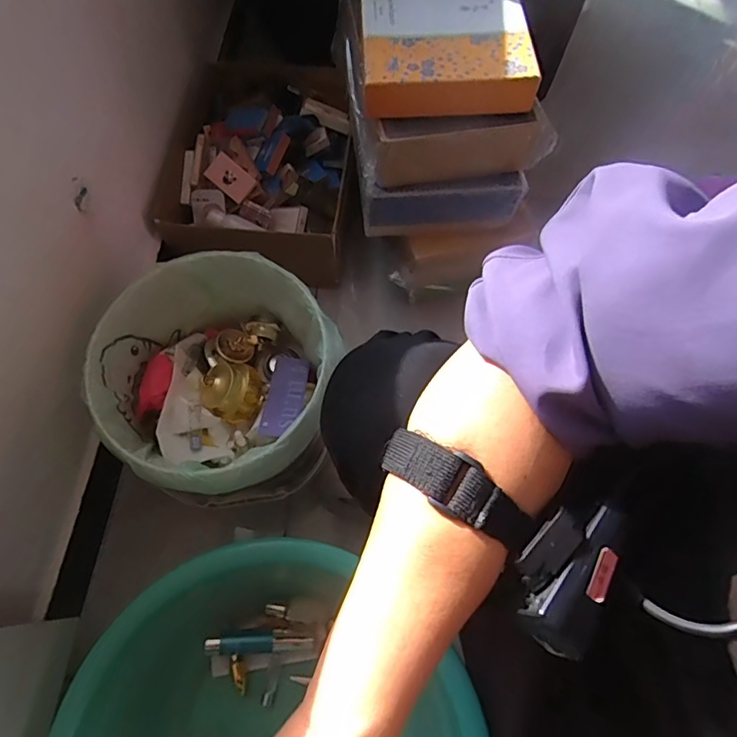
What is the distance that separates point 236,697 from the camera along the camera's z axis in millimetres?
586

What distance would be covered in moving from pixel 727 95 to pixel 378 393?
99.8 centimetres

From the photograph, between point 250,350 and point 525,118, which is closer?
point 525,118

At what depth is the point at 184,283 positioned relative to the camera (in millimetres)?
556

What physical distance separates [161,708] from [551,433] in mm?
559

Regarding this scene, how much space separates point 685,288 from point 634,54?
0.949 meters

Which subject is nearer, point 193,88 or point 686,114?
point 193,88

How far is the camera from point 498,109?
21.53 inches

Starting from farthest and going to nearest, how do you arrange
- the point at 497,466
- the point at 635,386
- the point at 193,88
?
the point at 193,88, the point at 497,466, the point at 635,386

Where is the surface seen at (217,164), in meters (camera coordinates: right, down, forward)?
(-0.232, -0.313, 0.740)

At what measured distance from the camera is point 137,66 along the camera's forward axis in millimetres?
692

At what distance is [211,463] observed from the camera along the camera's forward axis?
56.6 centimetres

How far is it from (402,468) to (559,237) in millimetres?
129

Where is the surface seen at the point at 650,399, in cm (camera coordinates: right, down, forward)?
(11.1, 1.2, 20.5)

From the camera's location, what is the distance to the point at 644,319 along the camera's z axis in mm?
193

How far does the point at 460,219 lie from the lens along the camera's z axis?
647 mm

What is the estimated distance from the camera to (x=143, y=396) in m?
0.566

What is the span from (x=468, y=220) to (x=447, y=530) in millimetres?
511

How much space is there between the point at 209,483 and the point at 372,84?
1.430 feet

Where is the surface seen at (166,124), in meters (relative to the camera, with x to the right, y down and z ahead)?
(-0.318, -0.384, 0.753)

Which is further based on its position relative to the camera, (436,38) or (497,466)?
(436,38)

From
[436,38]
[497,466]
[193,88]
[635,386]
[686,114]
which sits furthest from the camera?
[686,114]

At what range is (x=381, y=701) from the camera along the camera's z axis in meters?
0.200
